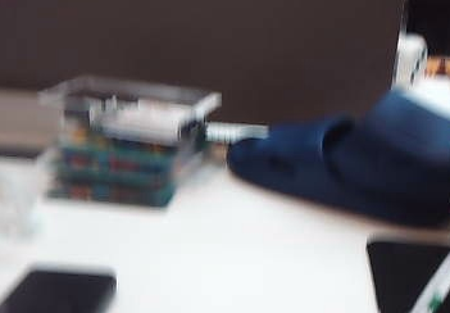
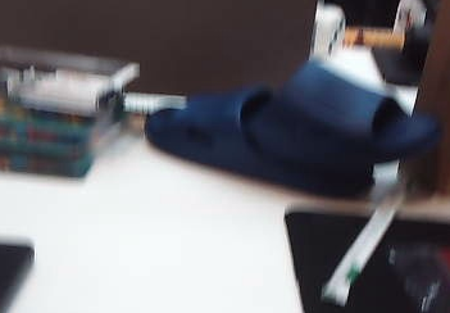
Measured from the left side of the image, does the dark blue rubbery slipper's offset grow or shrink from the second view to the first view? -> Grow
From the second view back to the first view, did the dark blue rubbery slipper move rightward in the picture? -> Yes
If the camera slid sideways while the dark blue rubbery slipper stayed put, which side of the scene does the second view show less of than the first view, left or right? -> Left
